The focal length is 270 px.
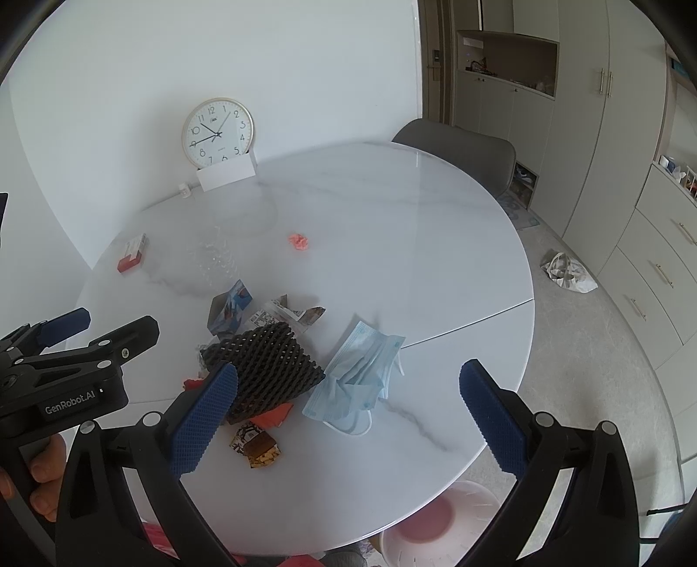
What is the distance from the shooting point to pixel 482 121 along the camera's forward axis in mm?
1842

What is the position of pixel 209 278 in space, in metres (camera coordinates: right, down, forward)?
(-0.281, -0.019, 0.498)

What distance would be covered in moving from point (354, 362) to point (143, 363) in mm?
389

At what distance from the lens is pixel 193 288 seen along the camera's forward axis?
0.487 m

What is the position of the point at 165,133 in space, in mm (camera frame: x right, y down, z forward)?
(-617, -523, 643)

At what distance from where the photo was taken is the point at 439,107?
2263 mm

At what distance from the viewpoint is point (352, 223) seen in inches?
22.06

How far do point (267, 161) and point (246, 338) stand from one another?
2.513ft

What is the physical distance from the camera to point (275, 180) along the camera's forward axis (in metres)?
0.744

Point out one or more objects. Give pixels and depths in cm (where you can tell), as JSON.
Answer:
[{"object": "mask", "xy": [360, 377], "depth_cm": 34.1}, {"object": "clear bin", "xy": [441, 519]}]

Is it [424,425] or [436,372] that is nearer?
[424,425]

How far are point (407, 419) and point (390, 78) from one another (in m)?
1.008

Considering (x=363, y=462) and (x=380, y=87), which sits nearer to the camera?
(x=363, y=462)

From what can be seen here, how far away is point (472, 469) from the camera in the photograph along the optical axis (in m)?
0.782

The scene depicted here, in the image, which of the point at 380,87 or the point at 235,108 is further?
the point at 380,87

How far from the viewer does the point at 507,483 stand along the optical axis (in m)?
0.705

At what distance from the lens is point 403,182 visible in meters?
0.657

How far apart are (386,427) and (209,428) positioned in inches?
10.51
